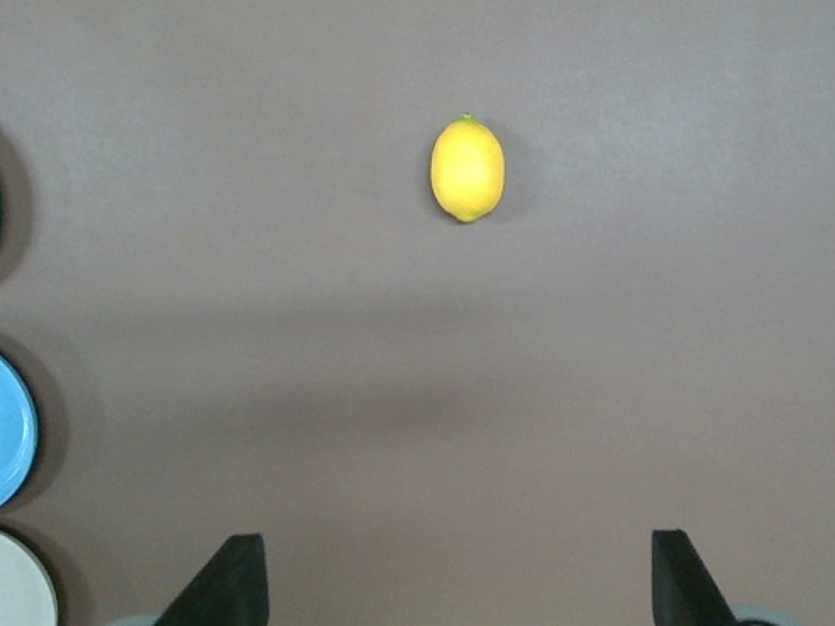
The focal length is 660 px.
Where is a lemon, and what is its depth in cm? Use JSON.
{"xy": [468, 154], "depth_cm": 54.0}
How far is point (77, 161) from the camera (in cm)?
60.9
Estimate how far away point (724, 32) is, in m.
0.58
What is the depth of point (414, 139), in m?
0.60
